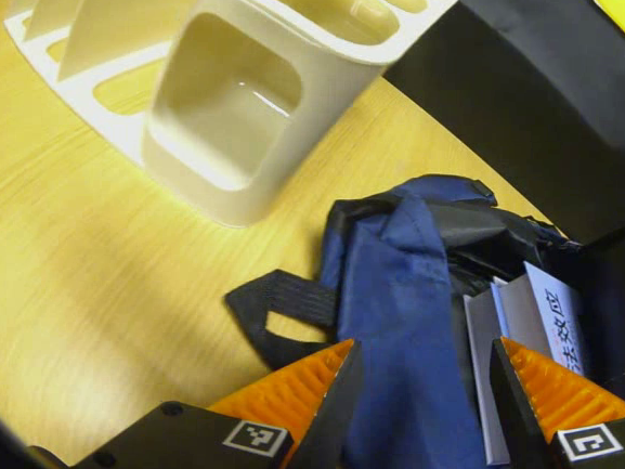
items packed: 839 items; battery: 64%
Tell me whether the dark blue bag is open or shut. It appears to be open.
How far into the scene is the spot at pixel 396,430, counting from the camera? 0.145 metres.
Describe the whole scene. A gripper with orange ribbed fingers reaches over a light wooden surface towards a dark blue and black bag with pale books in it. A cream plastic holder with several compartments is at the upper left. A large dark object fills the upper right corner.
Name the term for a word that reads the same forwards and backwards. Such a word is called a palindrome.
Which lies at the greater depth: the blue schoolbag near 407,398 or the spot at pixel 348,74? The blue schoolbag near 407,398.
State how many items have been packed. 839 items have been packed.
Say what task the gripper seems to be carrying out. It seems to be putting a book into a bag or taking one out of it.
